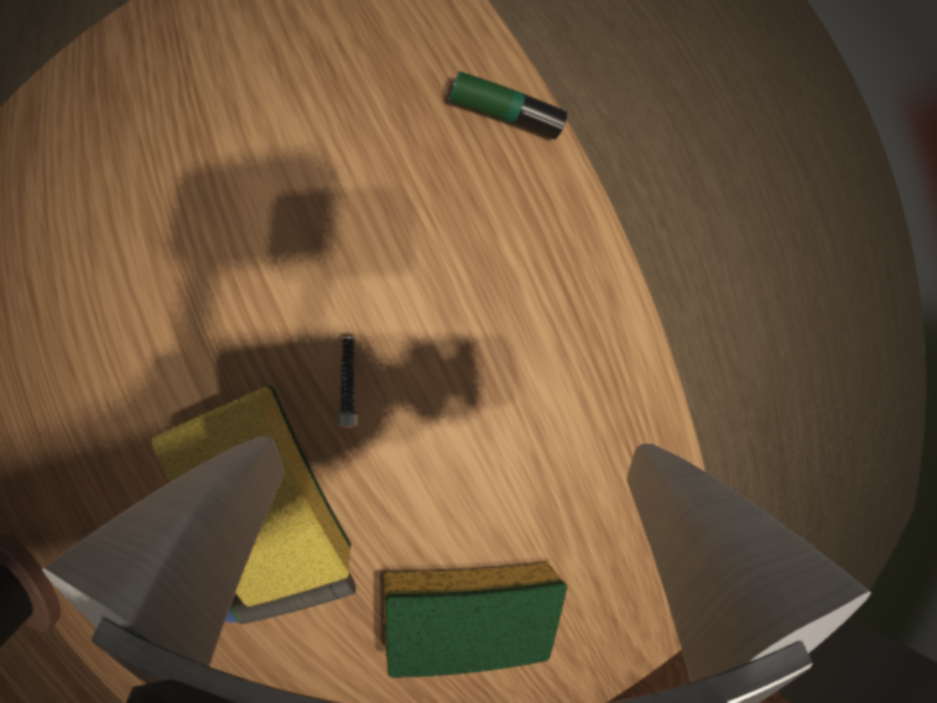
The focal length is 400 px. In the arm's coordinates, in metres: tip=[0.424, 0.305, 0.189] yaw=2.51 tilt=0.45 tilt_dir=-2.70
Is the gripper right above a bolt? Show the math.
Bolt: pixel (347, 387)
Spot straight below the gripper: (413, 396)
Gap right in the picture ~ -0.035 m
Gap up in the picture ~ 0.007 m
Picture right, in the arm's axes = (cos(yaw), sin(yaw)) = (cos(2.51), sin(2.51)) = (-0.807, 0.590)
Picture up, in the arm's axes = (-sin(yaw), cos(yaw)) = (-0.590, -0.807)
Move = gap right * picture right + gap up * picture up = -0.035 * (-0.807, 0.590) + 0.007 * (-0.590, -0.807) = (0.024, -0.026) m
Goal = tip + move = (0.424, 0.305) + (0.024, -0.026) = (0.448, 0.279) m
Length of the move = sqrt(0.024**2 + (-0.026)**2) = 0.035 m
Lined up (within 0.02 m)? 0.035 >= 0.02, so no
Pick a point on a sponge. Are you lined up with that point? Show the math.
Sponge: pixel (299, 507)
Spot straight below the gripper: (413, 396)
Gap right in the picture ~ -0.060 m
Gap up in the picture ~ -0.049 m
Picture right, in the arm's axes = (cos(yaw), sin(yaw)) = (cos(2.51), sin(2.51)) = (-0.807, 0.590)
Picture up, in the arm's axes = (-sin(yaw), cos(yaw)) = (-0.590, -0.807)
Move = gap right * picture right + gap up * picture up = -0.060 * (-0.807, 0.590) + (-0.049) * (-0.590, -0.807) = (0.077, 0.004) m
Goal = tip + move = (0.424, 0.305) + (0.077, 0.004) = (0.501, 0.309) m
Length of the move = sqrt(0.077**2 + 0.004**2) = 0.077 m
Lined up (within 0.02 m)? 0.077 >= 0.02, so no
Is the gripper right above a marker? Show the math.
Marker: pixel (290, 602)
Spot straight below the gripper: (413, 396)
Gap right in the picture ~ -0.078 m
Gap up in the picture ~ -0.123 m
Picture right, in the arm's axes = (cos(yaw), sin(yaw)) = (cos(2.51), sin(2.51)) = (-0.807, 0.590)
Picture up, in the arm's axes = (-sin(yaw), cos(yaw)) = (-0.590, -0.807)
Move = gap right * picture right + gap up * picture up = -0.078 * (-0.807, 0.590) + (-0.123) * (-0.590, -0.807) = (0.136, 0.053) m
Goal = tip + move = (0.424, 0.305) + (0.136, 0.053) = (0.560, 0.358) m
Length of the move = sqrt(0.136**2 + 0.053**2) = 0.146 m
Lined up (within 0.02 m)? 0.146 >= 0.02, so no
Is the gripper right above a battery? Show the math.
Battery: pixel (508, 104)
Spot straight below the gripper: (413, 396)
Gap right in the picture ~ 0.049 m
Gap up in the picture ~ 0.168 m
Picture right, in the arm's axes = (cos(yaw), sin(yaw)) = (cos(2.51), sin(2.51)) = (-0.807, 0.590)
Picture up, in the arm's axes = (-sin(yaw), cos(yaw)) = (-0.590, -0.807)
Move = gap right * picture right + gap up * picture up = 0.049 * (-0.807, 0.590) + 0.168 * (-0.590, -0.807) = (-0.139, -0.107) m
Goal = tip + move = (0.424, 0.305) + (-0.139, -0.107) = (0.285, 0.198) m
Length of the move = sqrt((-0.139)**2 + (-0.107)**2) = 0.175 m
Lined up (within 0.02 m)? 0.175 >= 0.02, so no
